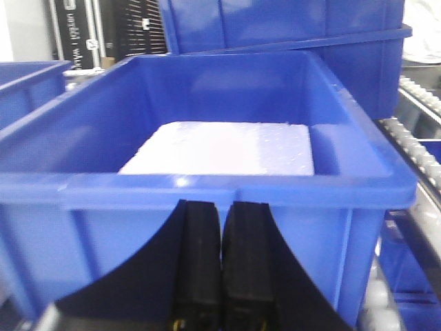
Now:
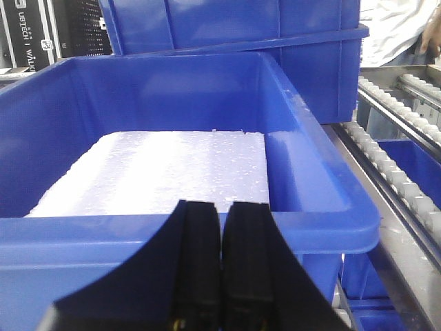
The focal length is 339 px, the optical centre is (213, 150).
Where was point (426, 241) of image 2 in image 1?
out of view
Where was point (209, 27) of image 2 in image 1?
[258, 28]
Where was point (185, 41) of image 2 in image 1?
[234, 40]
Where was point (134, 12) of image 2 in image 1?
[189, 15]
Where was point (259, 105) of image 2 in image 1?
[303, 100]
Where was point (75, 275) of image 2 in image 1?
hidden
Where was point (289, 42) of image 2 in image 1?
[333, 41]
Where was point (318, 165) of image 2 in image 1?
[366, 144]
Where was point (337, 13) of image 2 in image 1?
[381, 14]
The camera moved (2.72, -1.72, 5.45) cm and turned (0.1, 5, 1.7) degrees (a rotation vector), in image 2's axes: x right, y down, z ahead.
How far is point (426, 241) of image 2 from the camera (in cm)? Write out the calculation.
Match in image 1: out of view, so can't triangulate
Depth ~ 40.5 cm
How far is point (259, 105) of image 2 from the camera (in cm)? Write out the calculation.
Match in image 1: (303, 100)
Lens distortion: small
Without the rotation = (303, 100) rotated by (-0.1, -5, -1.7) degrees = (270, 99)
Parallax in x = 270 - 259 = 11 px
Pixels from centre = 270 - 213 = 57 px
Depth = (focal length * move right - pixels from centre * move ahead) / parallax = (339 * 2.72 - 57 * 5.45) / 11 = (922.08 - 310.65) / 11 = 611.43 / 11 = 55.6 cm
